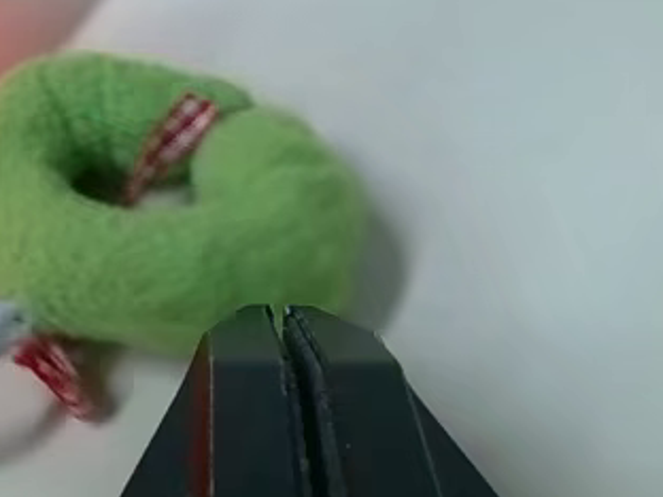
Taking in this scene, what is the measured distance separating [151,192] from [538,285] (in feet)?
0.19

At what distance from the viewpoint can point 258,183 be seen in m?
0.12

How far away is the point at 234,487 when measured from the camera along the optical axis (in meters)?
0.06

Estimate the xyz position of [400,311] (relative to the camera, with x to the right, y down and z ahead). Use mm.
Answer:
(10, 9, 125)

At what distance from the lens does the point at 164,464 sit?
0.07 meters

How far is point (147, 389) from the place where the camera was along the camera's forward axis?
10.9 centimetres

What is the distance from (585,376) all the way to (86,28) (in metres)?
0.12

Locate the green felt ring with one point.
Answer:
(154, 230)

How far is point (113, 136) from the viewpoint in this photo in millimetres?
126

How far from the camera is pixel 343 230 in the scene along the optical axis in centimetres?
11.5

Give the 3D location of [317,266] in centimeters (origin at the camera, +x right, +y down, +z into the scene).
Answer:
(-0.2, 0.2, 11.1)

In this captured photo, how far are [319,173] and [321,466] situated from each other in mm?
56

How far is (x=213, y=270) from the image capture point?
104mm

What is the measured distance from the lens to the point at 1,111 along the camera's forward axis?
4.84 inches

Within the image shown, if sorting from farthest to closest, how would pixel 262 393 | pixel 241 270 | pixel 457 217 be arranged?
1. pixel 457 217
2. pixel 241 270
3. pixel 262 393

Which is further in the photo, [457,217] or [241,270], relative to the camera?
[457,217]

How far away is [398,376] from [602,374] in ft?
0.17

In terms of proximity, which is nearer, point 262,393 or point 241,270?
point 262,393
